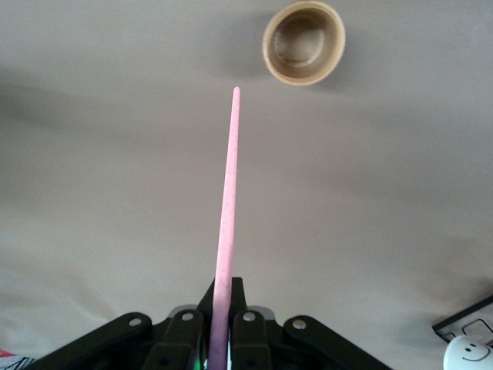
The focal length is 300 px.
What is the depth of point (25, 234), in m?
0.632
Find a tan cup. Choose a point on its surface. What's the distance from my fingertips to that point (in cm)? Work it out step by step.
Where the fingertips would meet: pixel (228, 294), depth ≈ 16.4 cm
Tan cup: pixel (303, 42), depth ≈ 40.3 cm
Forward = object depth - fingertip depth = 40.3 - 16.4 = 23.9 cm
Right of the fingertips ≈ 8.6 cm
Down from the fingertips ≈ -25.5 cm
Total distance = sqrt(forward^2 + right^2 + down^2) = sqrt(23.9^2 + 8.6^2 + (-25.5)^2) = 36.0 cm
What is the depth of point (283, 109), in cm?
45.7
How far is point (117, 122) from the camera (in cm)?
49.5
